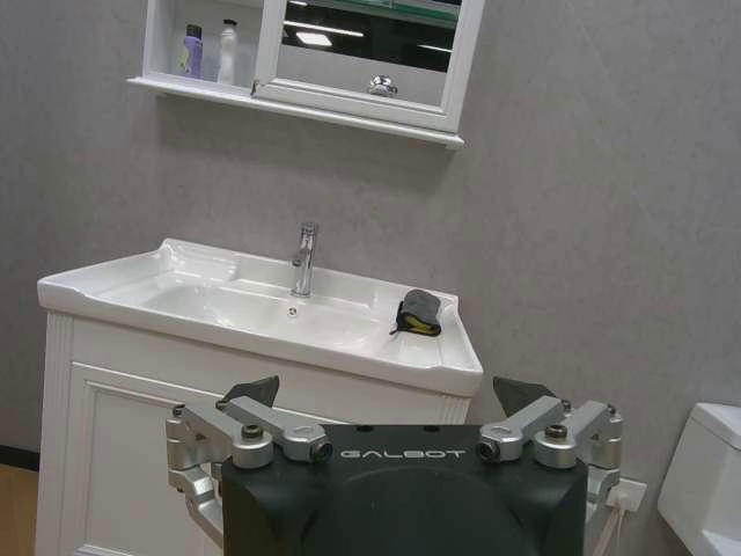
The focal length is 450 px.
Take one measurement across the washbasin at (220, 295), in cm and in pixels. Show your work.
Physical size ≈ 78.8 cm
Edge pixels: (83, 267), (473, 349)
Size in pixels = √((473 - 83)² + (349 - 267)²) = 399 px
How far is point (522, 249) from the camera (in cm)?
116.0
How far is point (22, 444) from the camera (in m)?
1.41
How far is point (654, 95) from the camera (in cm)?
106.3
